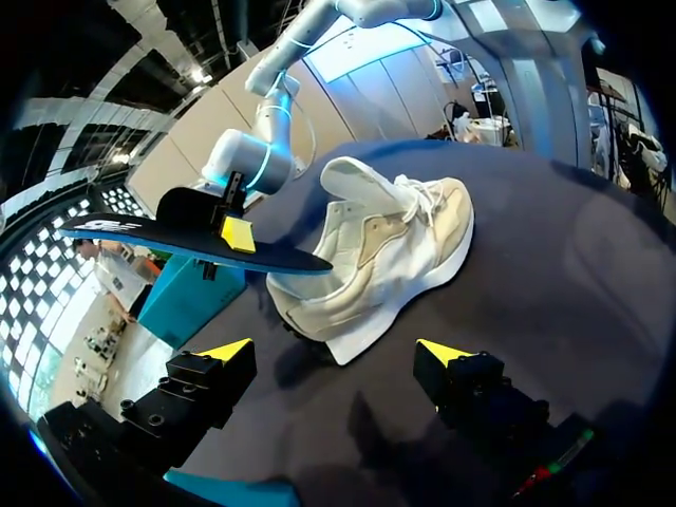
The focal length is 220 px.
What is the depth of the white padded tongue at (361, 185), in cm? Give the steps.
Actual span: about 8.8 cm
Edge pixels: (324, 167), (408, 208)
Span in the image = sqrt((408 - 324)^2 + (208 - 167)^2) = 93 px
Depth = focal length * actual span / span in the image = 220 * 8.8 / 93 = 20.8 cm
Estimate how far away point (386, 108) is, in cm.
200.4
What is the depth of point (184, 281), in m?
0.405
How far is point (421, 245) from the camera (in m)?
0.217
